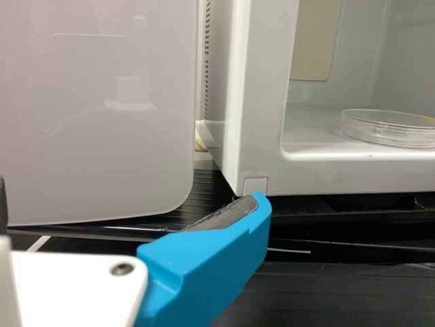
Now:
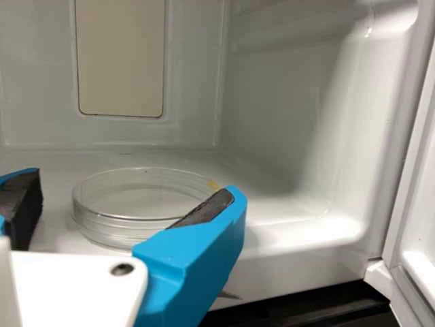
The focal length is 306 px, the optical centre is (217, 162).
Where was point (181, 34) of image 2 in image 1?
[354, 26]
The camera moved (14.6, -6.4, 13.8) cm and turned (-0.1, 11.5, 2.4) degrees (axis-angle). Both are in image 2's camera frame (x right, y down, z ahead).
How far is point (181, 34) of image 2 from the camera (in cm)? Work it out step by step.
In image 1: (354, 26)
Lens distortion: small
With the camera's turn undone = (354, 26) rotated by (0.1, -11.5, -2.4) degrees = (280, 30)
Shift in x = 280 - 181 = 99 px
Pixels from centre = 280 - 217 = 63 px
Depth = (focal length · move right - pixels from centre · move ahead) / shift = (306 · 14.6 - 63 · 13.8) / 99 = (4467.6 - 869.4) / 99 = 3598.2 / 99 = 36.3 cm
